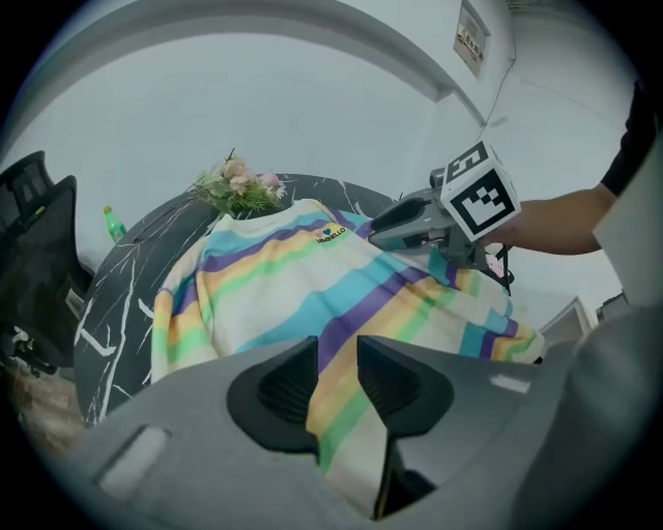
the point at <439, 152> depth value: 96.7 cm
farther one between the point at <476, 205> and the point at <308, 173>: the point at <308, 173>
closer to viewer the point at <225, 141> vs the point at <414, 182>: the point at <225, 141>
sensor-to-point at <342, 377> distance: 11.7 cm
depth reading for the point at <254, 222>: 25.3 cm
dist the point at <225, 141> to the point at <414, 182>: 130.6 cm
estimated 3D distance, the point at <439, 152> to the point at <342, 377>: 152.8 cm
